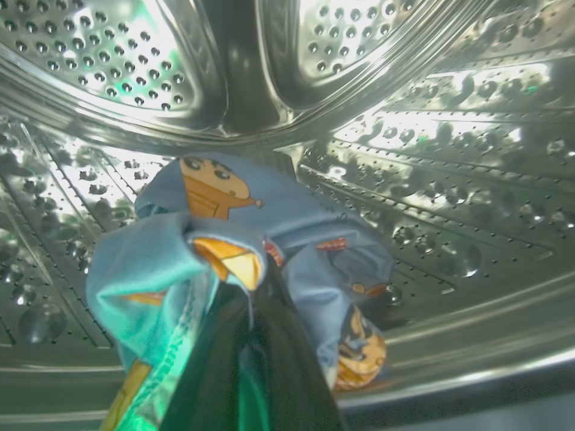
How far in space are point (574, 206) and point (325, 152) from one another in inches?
7.98

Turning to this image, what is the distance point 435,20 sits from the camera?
0.269m

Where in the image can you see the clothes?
[236, 227]

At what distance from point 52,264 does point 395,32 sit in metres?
0.352

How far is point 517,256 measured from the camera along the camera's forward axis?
195mm

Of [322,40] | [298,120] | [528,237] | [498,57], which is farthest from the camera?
[298,120]

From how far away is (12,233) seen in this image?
190 mm

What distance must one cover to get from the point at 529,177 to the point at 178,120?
0.311 m

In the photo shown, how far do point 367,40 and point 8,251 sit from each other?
0.347 m

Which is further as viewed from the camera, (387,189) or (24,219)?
(387,189)

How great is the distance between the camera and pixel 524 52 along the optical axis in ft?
0.717

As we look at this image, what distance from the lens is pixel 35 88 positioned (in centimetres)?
24.5

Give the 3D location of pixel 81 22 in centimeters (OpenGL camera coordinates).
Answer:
(-17.5, 16.5, -22.5)

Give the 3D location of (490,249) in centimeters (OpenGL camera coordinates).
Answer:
(13.4, -2.3, -20.7)

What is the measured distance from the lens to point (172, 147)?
32.0cm

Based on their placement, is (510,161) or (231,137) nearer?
(510,161)

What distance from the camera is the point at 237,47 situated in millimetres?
259

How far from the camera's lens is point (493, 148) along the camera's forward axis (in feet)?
0.737
